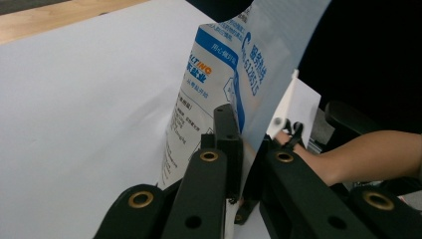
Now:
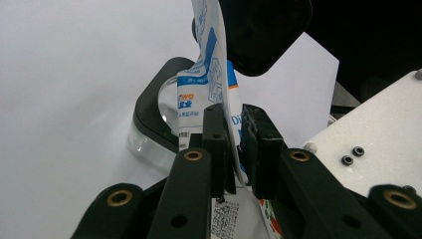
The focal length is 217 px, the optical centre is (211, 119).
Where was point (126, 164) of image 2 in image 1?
[165, 142]
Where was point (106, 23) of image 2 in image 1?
[154, 63]
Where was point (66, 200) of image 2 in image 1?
[130, 156]
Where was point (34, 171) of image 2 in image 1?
[114, 138]
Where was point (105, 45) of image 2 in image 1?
[153, 75]
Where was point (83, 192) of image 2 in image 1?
[139, 154]
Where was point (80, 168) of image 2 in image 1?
[138, 141]
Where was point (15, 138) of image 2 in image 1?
[105, 120]
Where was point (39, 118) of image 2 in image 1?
[117, 111]
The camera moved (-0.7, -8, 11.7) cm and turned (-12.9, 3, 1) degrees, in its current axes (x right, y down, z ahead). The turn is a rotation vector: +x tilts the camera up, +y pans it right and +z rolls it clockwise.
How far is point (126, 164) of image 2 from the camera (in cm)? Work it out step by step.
In image 1: (165, 142)
Lens distortion: small
Without the rotation = (165, 142) rotated by (12.9, -3, -1) degrees = (153, 94)
Disparity in y = 94 - 164 = -70 px
Pixels from centre = 94 - 119 = -25 px
Depth = (focal length · move down - pixels from centre · move ahead) / disparity = (217 · (-8) - (-25) · 11.7) / (-70) = (-1736 - (-292.5)) / (-70) = -1443.5 / (-70) = 20.6 cm
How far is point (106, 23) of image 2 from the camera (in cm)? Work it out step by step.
In image 1: (154, 63)
Lens distortion: small
Without the rotation = (154, 63) rotated by (12.9, -3, -1) degrees = (134, 6)
Disparity in x = 134 - 106 = 28 px
Pixels from centre = 134 - 211 = -77 px
Depth = (focal length · move right - pixels from centre · move ahead) / disparity = (217 · (-0.7) - (-77) · 11.7) / 28 = (-151.9 - (-900.9)) / 28 = 749 / 28 = 26.8 cm
